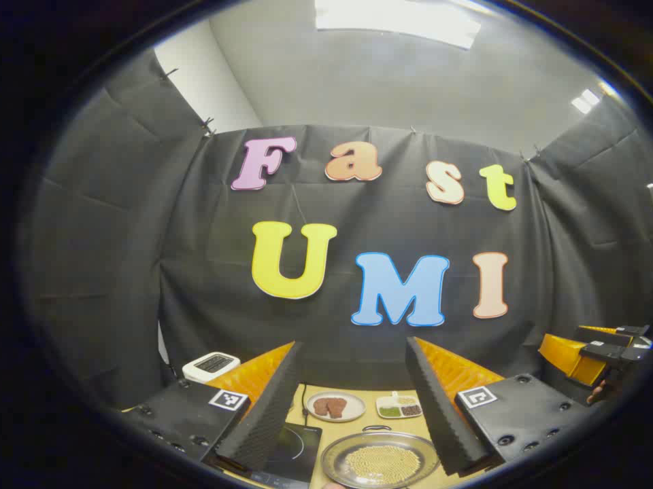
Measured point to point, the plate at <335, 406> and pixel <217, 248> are 90 centimeters apart.
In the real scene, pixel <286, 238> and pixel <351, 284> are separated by 34 centimeters, point to point.
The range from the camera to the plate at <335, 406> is 58 centimeters.
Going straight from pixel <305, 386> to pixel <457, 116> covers 300 centimeters.
